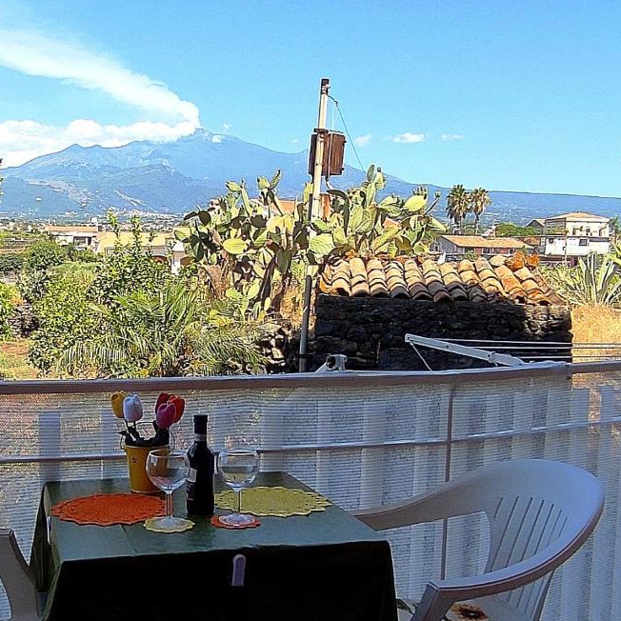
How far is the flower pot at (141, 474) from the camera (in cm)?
193.9
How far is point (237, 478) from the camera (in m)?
1.802
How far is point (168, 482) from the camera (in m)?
1.764
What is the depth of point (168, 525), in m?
1.695
